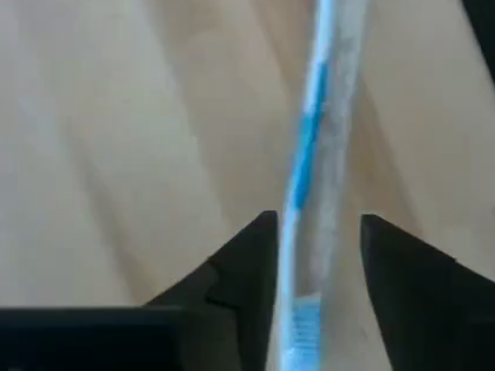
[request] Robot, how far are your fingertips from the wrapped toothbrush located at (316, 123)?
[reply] Roughly 0.103 meters
